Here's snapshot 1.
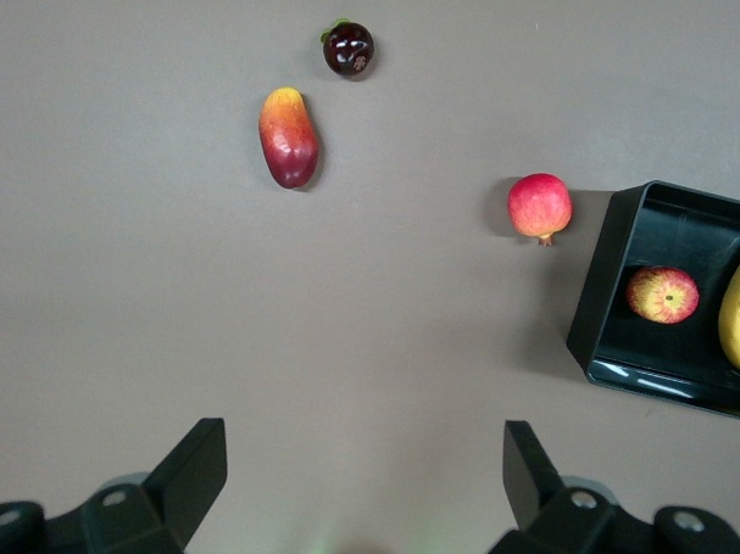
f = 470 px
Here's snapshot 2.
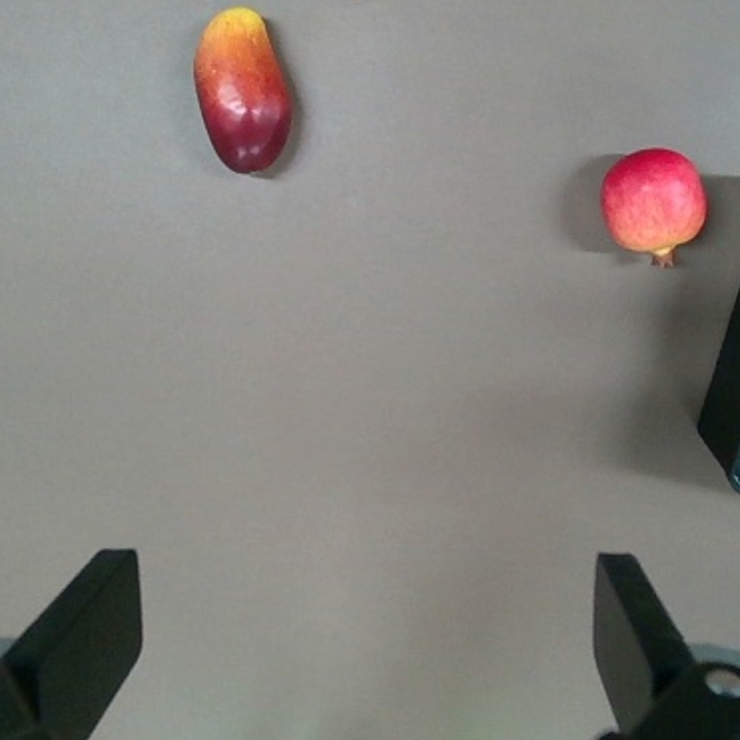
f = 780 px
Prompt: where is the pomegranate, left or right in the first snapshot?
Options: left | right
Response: right

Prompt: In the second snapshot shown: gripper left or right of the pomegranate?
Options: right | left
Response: left

